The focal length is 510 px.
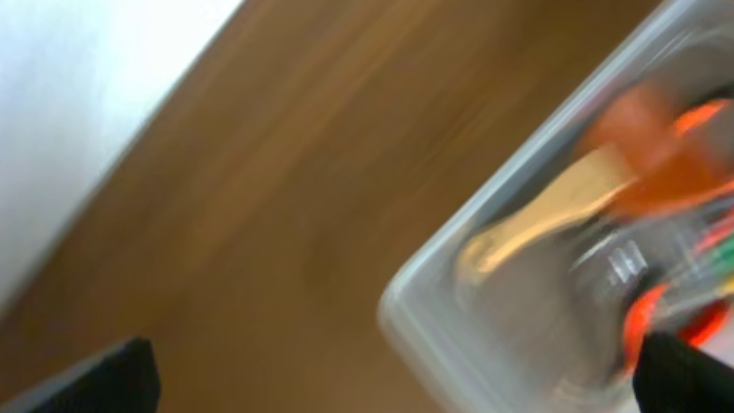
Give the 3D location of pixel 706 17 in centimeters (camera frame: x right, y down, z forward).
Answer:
(23.9, -13.3, 33.3)

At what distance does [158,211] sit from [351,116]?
227mm

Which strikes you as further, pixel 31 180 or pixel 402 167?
pixel 31 180

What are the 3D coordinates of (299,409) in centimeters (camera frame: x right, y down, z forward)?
(-5.9, 18.1, 46.7)

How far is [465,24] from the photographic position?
0.400 meters

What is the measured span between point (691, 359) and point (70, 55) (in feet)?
1.494

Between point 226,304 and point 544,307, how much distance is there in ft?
0.953

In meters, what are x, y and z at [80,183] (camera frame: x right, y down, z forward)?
(-0.290, -0.024, 0.530)

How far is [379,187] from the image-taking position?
17.01 inches

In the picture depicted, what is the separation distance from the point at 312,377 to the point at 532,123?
0.290 m

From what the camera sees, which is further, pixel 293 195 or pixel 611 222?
pixel 293 195

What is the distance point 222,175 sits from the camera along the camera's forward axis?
19.32 inches

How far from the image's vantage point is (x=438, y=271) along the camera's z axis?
1.354 feet

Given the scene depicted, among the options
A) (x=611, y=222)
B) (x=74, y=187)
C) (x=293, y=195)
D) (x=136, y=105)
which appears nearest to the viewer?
(x=611, y=222)

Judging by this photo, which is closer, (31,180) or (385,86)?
(385,86)

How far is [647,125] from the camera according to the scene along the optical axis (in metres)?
0.336

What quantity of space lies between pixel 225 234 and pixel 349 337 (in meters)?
0.155

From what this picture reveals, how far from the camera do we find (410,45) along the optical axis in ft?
1.370

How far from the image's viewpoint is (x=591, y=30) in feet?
1.194

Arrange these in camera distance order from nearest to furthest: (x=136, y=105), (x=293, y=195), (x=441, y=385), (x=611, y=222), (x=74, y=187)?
(x=611, y=222), (x=441, y=385), (x=293, y=195), (x=136, y=105), (x=74, y=187)

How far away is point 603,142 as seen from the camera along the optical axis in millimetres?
347

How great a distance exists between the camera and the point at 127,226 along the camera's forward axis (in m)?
0.537

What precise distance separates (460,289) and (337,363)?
131 mm
